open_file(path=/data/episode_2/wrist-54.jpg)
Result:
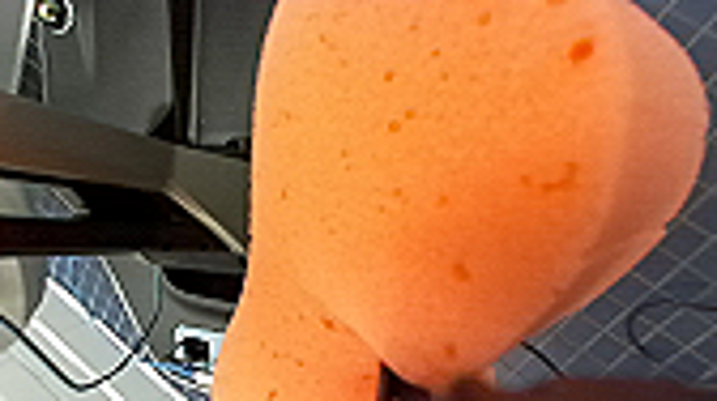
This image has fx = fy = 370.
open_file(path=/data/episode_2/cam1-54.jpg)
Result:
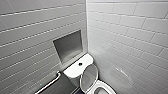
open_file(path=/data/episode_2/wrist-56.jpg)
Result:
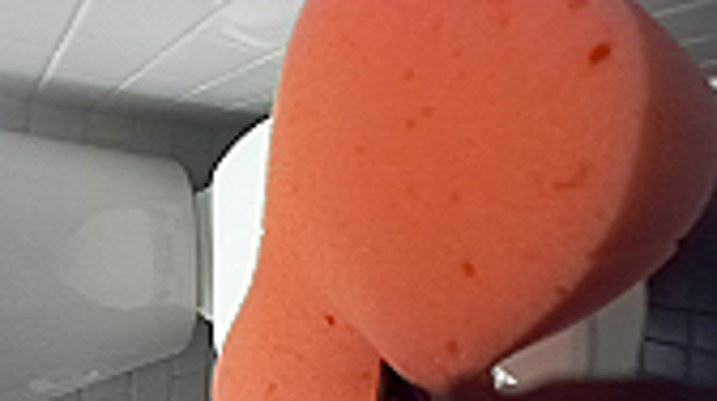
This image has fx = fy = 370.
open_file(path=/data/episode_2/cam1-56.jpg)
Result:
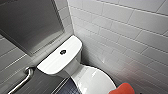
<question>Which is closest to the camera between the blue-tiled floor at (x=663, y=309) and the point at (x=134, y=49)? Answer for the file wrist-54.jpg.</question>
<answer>The point at (x=134, y=49).</answer>
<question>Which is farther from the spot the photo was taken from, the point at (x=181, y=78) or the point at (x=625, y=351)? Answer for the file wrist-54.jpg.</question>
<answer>The point at (x=625, y=351).</answer>
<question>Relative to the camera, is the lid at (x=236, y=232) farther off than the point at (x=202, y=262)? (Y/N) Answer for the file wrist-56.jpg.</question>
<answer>N.</answer>
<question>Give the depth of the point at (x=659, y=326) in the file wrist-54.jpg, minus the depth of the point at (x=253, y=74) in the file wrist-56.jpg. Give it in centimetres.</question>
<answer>13.4 cm.</answer>
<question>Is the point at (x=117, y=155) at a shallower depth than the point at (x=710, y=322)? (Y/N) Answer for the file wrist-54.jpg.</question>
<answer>Y.</answer>
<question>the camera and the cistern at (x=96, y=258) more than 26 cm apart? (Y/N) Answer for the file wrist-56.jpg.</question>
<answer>Y.</answer>
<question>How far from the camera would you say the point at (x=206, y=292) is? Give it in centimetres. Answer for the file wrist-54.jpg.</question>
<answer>43.9 cm.</answer>
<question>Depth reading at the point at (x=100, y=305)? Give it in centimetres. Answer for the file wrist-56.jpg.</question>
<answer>52.5 cm.</answer>
